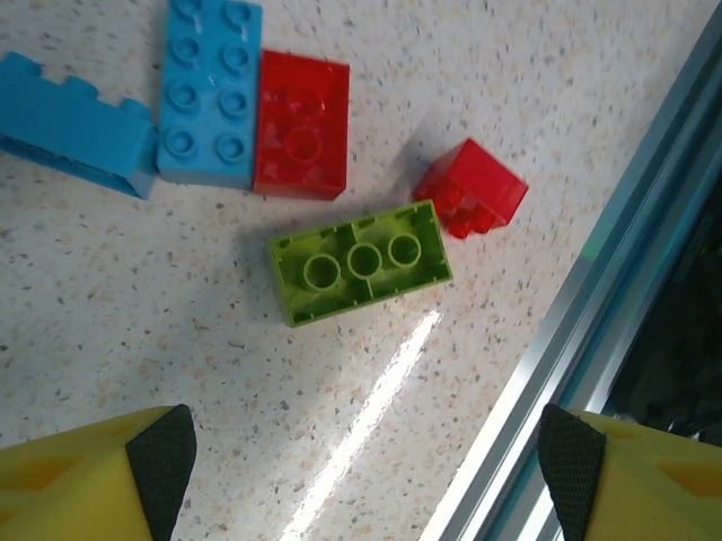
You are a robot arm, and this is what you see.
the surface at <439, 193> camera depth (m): 0.168
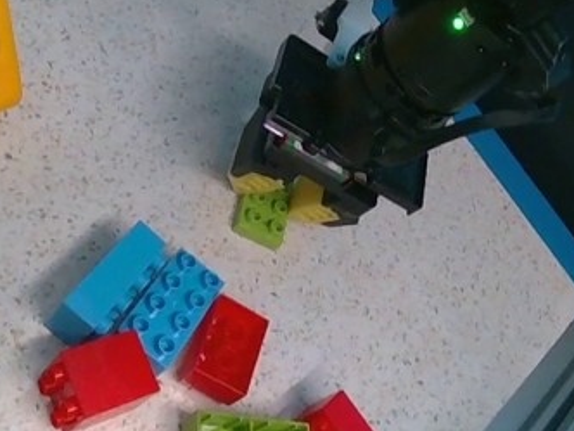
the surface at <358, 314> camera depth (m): 0.436
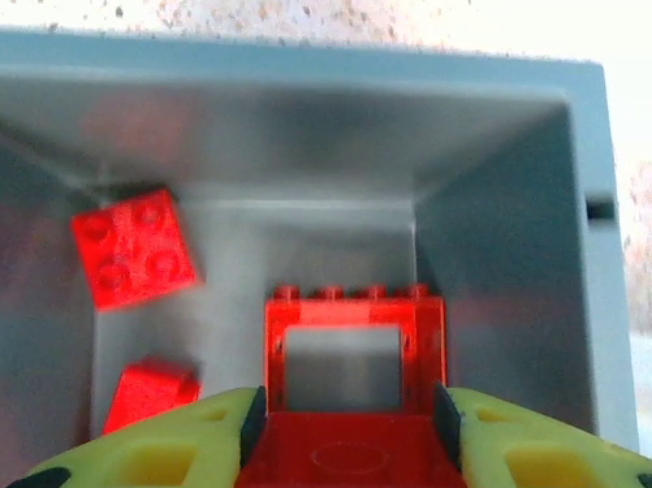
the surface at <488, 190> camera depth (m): 0.150
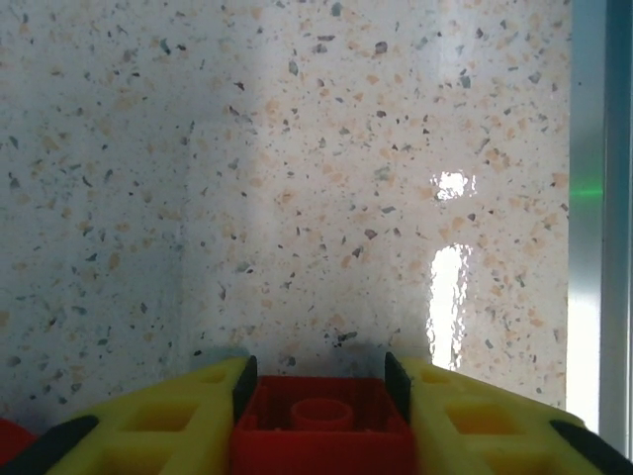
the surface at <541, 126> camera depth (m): 0.102
